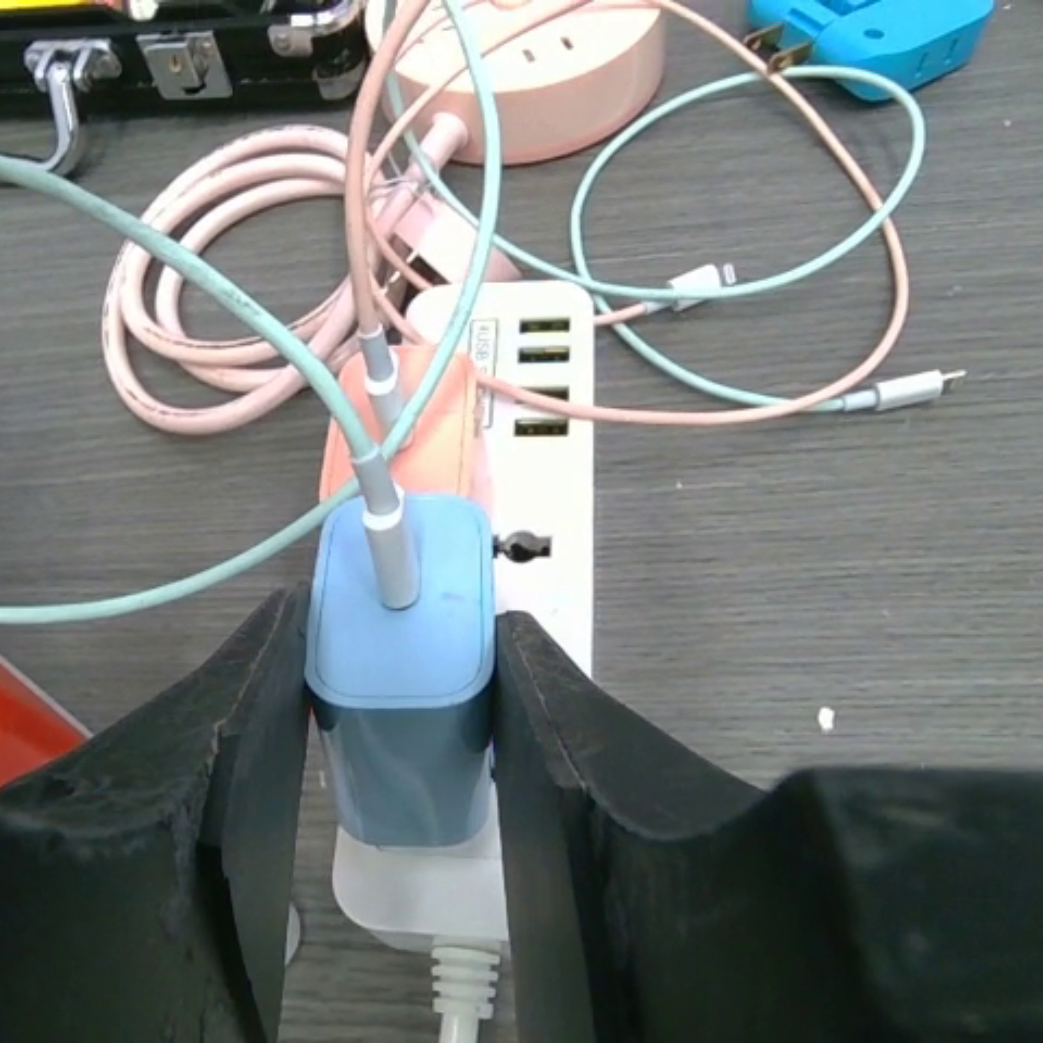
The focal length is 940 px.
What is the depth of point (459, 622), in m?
0.134
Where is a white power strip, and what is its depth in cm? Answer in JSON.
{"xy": [420, 891], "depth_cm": 17.4}
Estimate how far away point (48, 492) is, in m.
0.274
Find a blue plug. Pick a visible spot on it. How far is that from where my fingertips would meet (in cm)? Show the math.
Where the fingertips would meet: pixel (403, 631), depth ≈ 14.9 cm
Blue plug: pixel (937, 44), depth ≈ 28.4 cm
Ahead = object depth − fingertip depth = 28.4 − 14.9 = 13.5 cm
Right of the fingertips ≈ 16.0 cm
Down from the fingertips ≈ -16.3 cm
Total distance = √(ahead² + right² + down²) = √(13.5² + 16.0² + (-16.3)²) = 26.5 cm
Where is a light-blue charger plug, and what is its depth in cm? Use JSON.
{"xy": [400, 661], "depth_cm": 13.1}
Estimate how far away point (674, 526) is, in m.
0.237
